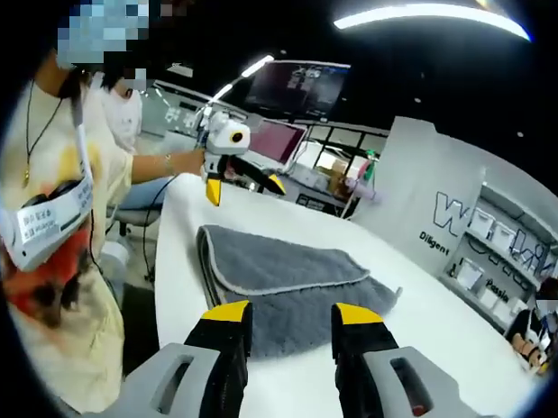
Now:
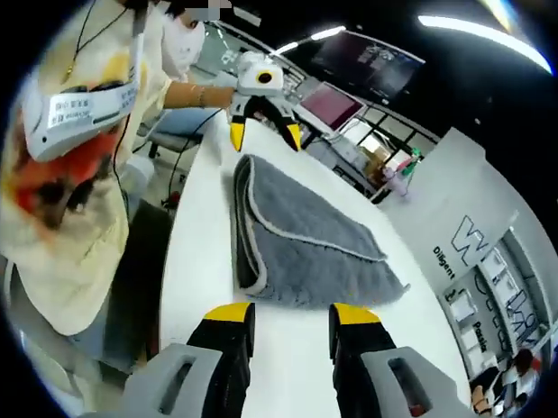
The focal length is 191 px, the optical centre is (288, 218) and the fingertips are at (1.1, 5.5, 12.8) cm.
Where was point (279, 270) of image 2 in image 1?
[259, 329]
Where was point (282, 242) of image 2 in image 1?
[255, 301]
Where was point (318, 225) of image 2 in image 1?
[289, 272]
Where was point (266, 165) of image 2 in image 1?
[222, 231]
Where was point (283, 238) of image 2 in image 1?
[256, 296]
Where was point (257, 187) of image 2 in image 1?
[219, 258]
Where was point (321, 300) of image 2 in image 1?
[309, 342]
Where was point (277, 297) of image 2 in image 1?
[263, 354]
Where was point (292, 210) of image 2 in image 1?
[258, 266]
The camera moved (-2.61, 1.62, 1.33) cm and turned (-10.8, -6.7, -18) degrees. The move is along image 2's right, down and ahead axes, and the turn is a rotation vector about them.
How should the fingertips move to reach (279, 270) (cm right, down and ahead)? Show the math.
Match in image 1: (259, 329)
Lens distortion: too large to triangulate
Depth ≈ 16.5 cm
Right of the camera = (x - centre x) × depth / focal length = (279 - 288) × 16.5 / 191 = -0.8 cm
Down from the camera = (y - centre y) × depth / focal length = (270 - 218) × 16.5 / 191 = 4.5 cm
From the fingertips = (right, down, depth) - fingertips = (-0.8, 4.5, 16.5) - (1.1, 5.5, 12.8) = (-1.9, -1.0, 3.7) cm
If I closed now, would that point be between the fingertips? no
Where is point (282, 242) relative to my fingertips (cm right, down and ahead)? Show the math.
Match in image 1: (255, 301)
Lens distortion: too large to triangulate
Depth ≈ 19.6 cm
Right of the camera = (x - centre x) × depth / focal length = (282 - 288) × 19.6 / 191 = -0.6 cm
Down from the camera = (y - centre y) × depth / focal length = (242 - 218) × 19.6 / 191 = 2.5 cm
From the fingertips = (right, down, depth) - fingertips = (-0.6, 2.5, 19.6) - (1.1, 5.5, 12.8) = (-1.7, -3.0, 6.8) cm
If I closed now, would that point be between the fingertips? no
